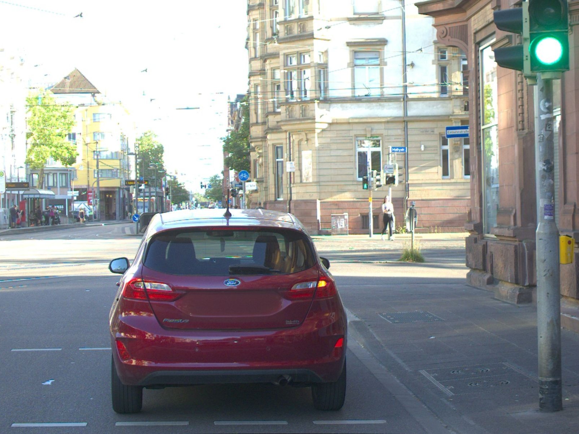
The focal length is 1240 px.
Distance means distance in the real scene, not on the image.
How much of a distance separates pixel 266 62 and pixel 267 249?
219 ft

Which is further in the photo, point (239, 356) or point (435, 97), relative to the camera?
point (435, 97)

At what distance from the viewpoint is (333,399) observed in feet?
27.9

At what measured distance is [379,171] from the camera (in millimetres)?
59173

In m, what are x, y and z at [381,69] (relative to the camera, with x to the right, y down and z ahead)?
(4.41, -7.01, 59.41)

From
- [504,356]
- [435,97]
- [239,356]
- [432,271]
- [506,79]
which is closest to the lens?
[239,356]

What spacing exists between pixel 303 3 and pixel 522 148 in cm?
4492

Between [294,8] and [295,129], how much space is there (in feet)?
19.0

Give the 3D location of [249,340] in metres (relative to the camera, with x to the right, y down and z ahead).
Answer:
(-0.26, 0.81, 8.21)

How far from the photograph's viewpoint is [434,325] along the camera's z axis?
571 inches

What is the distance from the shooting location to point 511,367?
11.2 m

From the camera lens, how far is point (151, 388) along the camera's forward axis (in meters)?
8.15

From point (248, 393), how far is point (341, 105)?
51.3 metres

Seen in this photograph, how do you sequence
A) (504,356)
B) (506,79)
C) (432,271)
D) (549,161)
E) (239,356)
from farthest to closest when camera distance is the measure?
(432,271) → (506,79) → (549,161) → (504,356) → (239,356)

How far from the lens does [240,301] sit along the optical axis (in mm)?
8184

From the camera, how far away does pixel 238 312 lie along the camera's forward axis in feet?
26.8

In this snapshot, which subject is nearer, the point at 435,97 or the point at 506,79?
the point at 506,79

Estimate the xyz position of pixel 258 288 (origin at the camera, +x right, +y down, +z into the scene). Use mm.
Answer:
(-205, 471, 8203)

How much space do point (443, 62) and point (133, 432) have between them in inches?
2028

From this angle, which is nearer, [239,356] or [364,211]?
[239,356]

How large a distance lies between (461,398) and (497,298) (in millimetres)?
8304

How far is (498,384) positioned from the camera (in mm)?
10334

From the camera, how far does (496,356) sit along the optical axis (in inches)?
471
